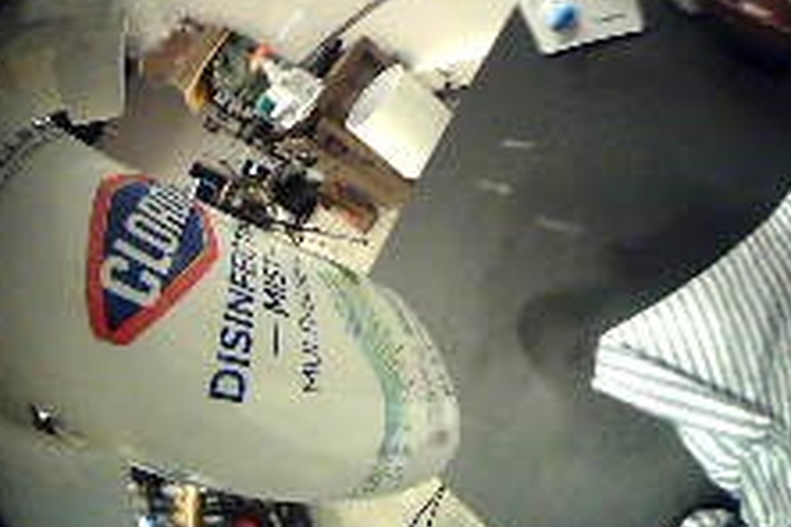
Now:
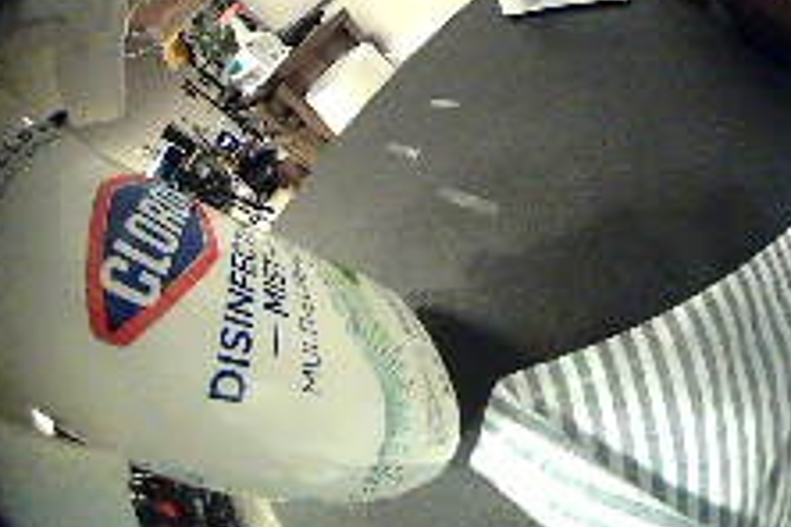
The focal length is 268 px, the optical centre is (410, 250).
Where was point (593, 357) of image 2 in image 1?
[650, 314]
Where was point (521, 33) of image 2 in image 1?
[558, 66]
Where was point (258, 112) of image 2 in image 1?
[299, 144]
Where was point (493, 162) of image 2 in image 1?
[569, 195]
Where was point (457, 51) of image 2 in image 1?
[510, 89]
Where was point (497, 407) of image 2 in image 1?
[605, 348]
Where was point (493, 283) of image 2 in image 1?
[586, 279]
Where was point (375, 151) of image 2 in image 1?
[467, 187]
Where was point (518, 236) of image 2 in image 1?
[596, 248]
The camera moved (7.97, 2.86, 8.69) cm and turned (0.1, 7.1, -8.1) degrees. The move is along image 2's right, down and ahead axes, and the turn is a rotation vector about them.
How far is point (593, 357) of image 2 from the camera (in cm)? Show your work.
Same point in image 1: (650, 314)
Lens distortion: too large to triangulate
Depth by eye: about 10.1 cm
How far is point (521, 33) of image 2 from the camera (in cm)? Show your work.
Same point in image 1: (558, 66)
Lens distortion: too large to triangulate
Depth by eye: about 24.4 cm
